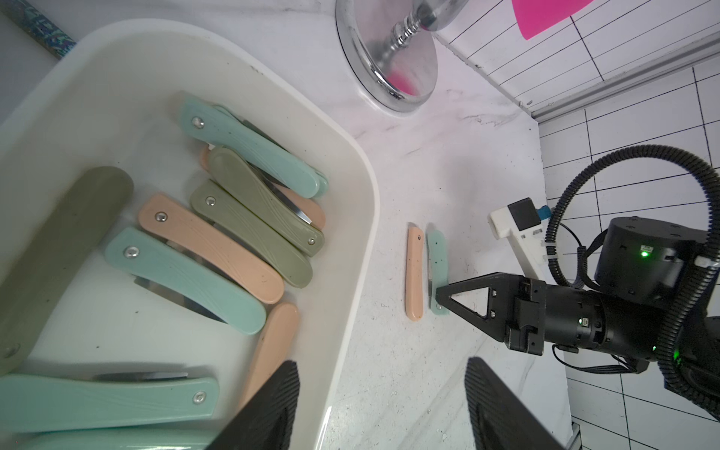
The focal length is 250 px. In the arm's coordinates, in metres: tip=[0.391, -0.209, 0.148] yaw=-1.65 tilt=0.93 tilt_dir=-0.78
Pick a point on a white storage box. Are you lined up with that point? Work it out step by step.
White storage box: pixel (96, 116)
Spot straight below the gripper: (269, 325)
Offset right in the picture ≈ -0.095 m
Offset up in the picture ≈ 0.103 m
Picture right, in the arm's axes = (cos(yaw), sin(yaw)) = (cos(-1.65), sin(-1.65)) = (-0.079, -0.997)
Picture up, in the arm's axes = (-sin(yaw), cos(yaw)) = (0.997, -0.079)
Move = offset right * picture right + offset up * picture up = -0.095 * (-0.079, -0.997) + 0.103 * (0.997, -0.079) = (0.110, 0.087) m
Goal = tip + move = (0.391, -0.209) + (0.110, 0.087) = (0.501, -0.122) m
Length of the move = sqrt(0.110^2 + 0.087^2) = 0.140 m
Lined up (within 0.02 m)? 0.140 >= 0.02, so no
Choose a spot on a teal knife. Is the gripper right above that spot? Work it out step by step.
Teal knife: pixel (136, 254)
Spot straight below the gripper: (269, 325)
Offset right in the picture ≈ -0.076 m
Offset up in the picture ≈ 0.044 m
Picture right, in the arm's axes = (cos(yaw), sin(yaw)) = (cos(-1.65), sin(-1.65)) = (-0.079, -0.997)
Picture up, in the arm's axes = (-sin(yaw), cos(yaw)) = (0.997, -0.079)
Move = offset right * picture right + offset up * picture up = -0.076 * (-0.079, -0.997) + 0.044 * (0.997, -0.079) = (0.050, 0.072) m
Goal = tip + move = (0.391, -0.209) + (0.050, 0.072) = (0.441, -0.137) m
Length of the move = sqrt(0.050^2 + 0.072^2) = 0.088 m
Lined up (within 0.02 m)? 0.088 >= 0.02, so no
